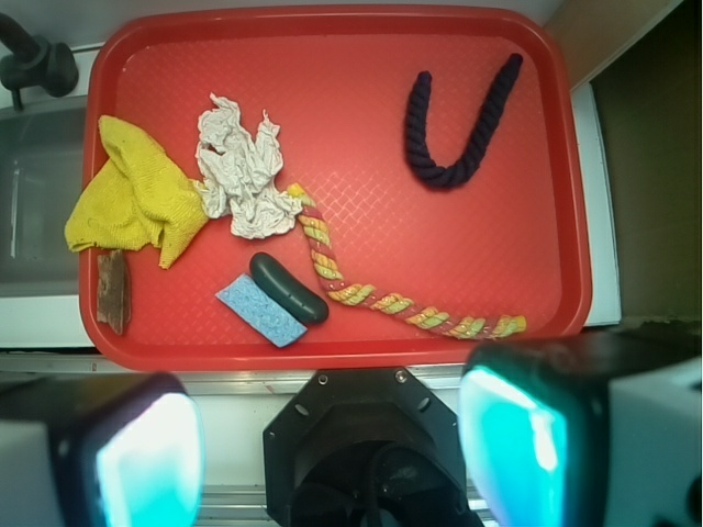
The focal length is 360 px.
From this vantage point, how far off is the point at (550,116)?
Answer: 308 mm
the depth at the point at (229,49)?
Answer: 307 mm
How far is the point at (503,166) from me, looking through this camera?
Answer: 307 mm
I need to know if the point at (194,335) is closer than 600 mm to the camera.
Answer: Yes
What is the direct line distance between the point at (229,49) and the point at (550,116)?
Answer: 290 mm
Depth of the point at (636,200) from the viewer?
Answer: 286 mm
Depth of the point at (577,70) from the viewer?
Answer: 292 mm
